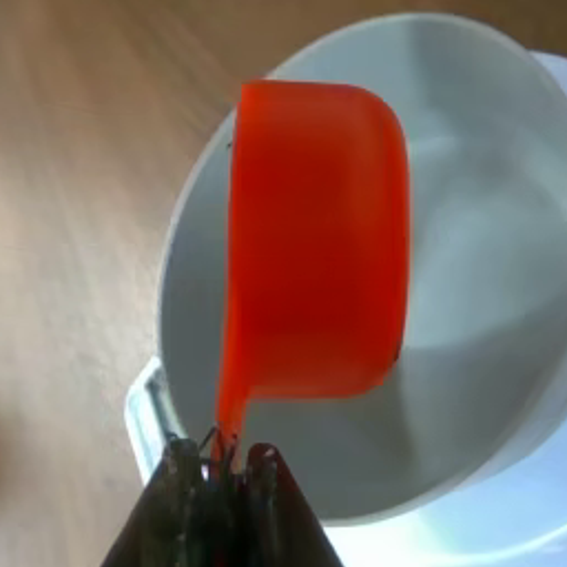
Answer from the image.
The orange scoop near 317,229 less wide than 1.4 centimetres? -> No
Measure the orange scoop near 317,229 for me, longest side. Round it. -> The longest visible dimension of the orange scoop near 317,229 is 5 centimetres.
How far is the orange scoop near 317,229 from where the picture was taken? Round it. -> The orange scoop near 317,229 has a depth from the camera of 10 centimetres.
